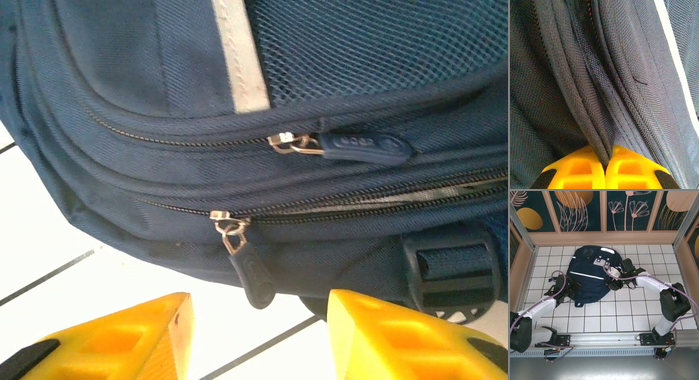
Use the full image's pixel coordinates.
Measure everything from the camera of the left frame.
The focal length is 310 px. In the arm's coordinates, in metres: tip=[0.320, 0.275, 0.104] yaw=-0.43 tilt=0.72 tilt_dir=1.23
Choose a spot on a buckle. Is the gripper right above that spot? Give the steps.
Buckle: pixel (452, 269)
Where the gripper would land: (266, 301)
Gap right in the image ~ 0.072 m
Gap up in the image ~ 0.010 m
Image right, in the arm's axes = (cos(yaw), sin(yaw)) = (cos(-0.43), sin(-0.43)) = (0.909, -0.417)
Image up, in the arm's axes = (-sin(yaw), cos(yaw)) = (0.417, 0.909)
Move = gap right * image right + gap up * image up = 0.072 * (0.909, -0.417) + 0.010 * (0.417, 0.909) = (0.070, -0.021) m
Target = tip + move = (0.320, 0.275) + (0.070, -0.021) = (0.390, 0.254) m
Distance to move = sqrt(0.070**2 + (-0.021)**2) = 0.073 m
Lined up (within 0.02 m)? 0.073 >= 0.02, so no
